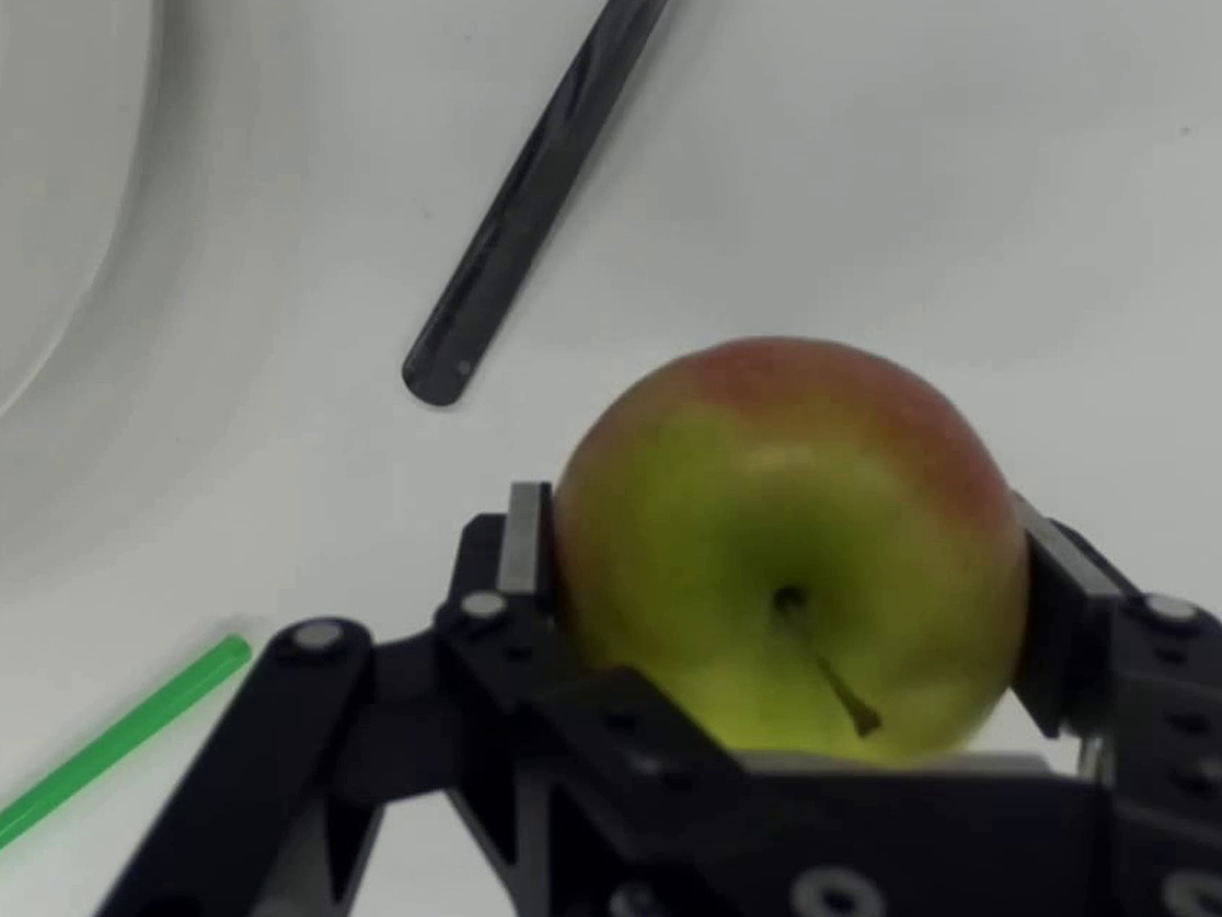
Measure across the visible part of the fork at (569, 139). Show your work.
Actual size ≈ 1.5 cm
Endpoints: (537, 121), (597, 156)
Size in the image = √((597 − 537)² + (156 − 121)²) = 69 px
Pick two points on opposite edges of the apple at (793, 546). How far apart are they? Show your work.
Actual size ≈ 6.6 cm
Endpoints: (556, 518), (1025, 575)
Size in the image = √((1025 − 556)² + (575 − 518)²) = 472 px
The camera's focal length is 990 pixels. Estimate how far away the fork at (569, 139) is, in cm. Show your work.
Distance from the camera = focal length × actual size / size in the image = 990 × 1.5 / 69 = 21.5 cm
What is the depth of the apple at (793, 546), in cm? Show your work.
Distance from the camera = focal length × actual size / size in the image = 990 × 6.6 / 472 = 13.8 cm
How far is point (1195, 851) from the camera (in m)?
0.07
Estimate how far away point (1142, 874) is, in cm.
7.2
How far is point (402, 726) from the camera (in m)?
0.11
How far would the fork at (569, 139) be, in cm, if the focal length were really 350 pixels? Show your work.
Distance from the camera = focal length × actual size / size in the image = 350 × 1.5 / 69 = 7.6 cm
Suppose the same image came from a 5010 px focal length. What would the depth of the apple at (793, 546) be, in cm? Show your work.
Distance from the camera = focal length × actual size / size in the image = 5010 × 6.6 / 472 = 70.1 cm
